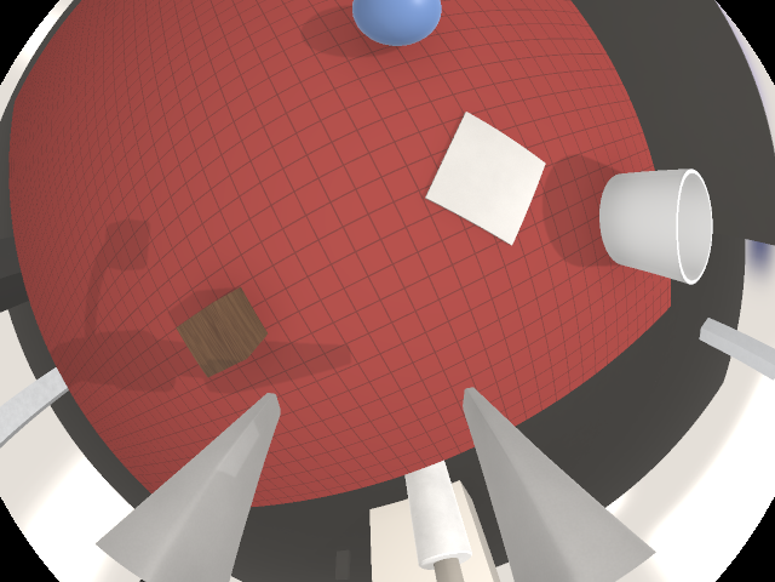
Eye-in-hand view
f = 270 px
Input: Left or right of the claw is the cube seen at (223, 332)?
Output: Left
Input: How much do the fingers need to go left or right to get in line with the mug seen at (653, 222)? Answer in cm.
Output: Right 19.4 cm
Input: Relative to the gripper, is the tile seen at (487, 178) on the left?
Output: Nope
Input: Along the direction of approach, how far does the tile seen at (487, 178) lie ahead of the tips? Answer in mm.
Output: Around 68 mm
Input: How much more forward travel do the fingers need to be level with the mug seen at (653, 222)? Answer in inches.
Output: Around 0.6 in
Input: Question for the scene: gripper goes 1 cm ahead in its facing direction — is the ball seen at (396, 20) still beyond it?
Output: Yep
